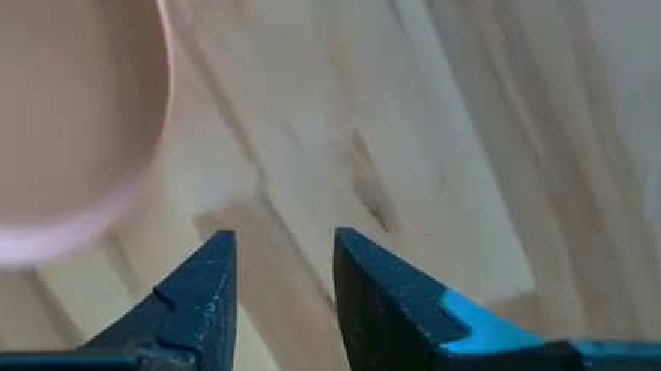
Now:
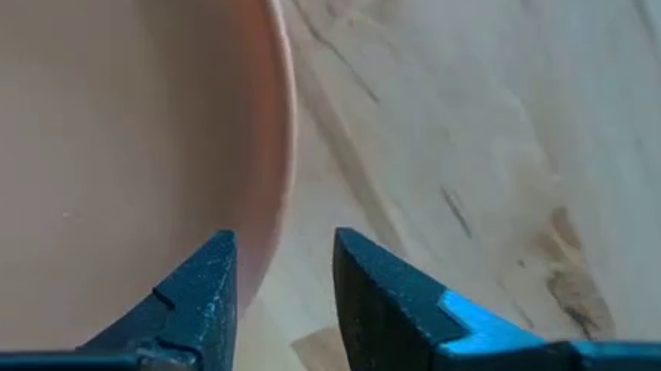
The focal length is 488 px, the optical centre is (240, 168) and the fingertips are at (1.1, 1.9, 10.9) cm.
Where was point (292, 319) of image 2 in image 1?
[191, 195]
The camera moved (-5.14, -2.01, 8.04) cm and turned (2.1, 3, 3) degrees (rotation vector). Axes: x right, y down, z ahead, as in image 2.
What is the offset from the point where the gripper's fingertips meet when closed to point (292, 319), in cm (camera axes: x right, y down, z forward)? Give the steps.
In image 1: (191, 195)
Lens distortion: small
Corrected for the turn = (191, 195) rotated by (-2.1, -3, -3) degrees = (167, 216)
Parallax in x = 167 - 292 = -125 px
Pixels from centre = 167 - 240 = -73 px
Depth = (focal length * move right - pixels from centre * move ahead) / parallax = (488 * (-5.14) - (-73) * 8.04) / (-125) = (-2508.32 - (-586.92)) / (-125) = -1921.4 / (-125) = 15.4 cm
Right of the camera = (x - centre x) * depth / focal length = (292 - 240) * 15.4 / 488 = 1.6 cm
Down from the camera = (y - centre y) * depth / focal length = (319 - 168) * 15.4 / 488 = 4.8 cm
From the fingertips = (right, down, depth) - fingertips = (1.6, 4.8, 15.4) - (1.1, 1.9, 10.9) = (0.5, 2.9, 4.5) cm
Would the fingertips close on that exact spot? no
